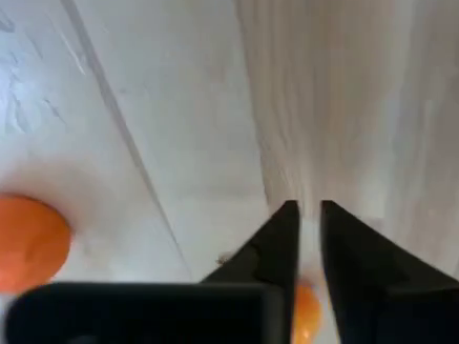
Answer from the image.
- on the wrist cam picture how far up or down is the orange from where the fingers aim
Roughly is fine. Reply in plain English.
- 2 cm down in the tool frame.
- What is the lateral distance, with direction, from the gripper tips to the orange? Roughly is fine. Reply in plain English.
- Maybe 11 cm to the left.
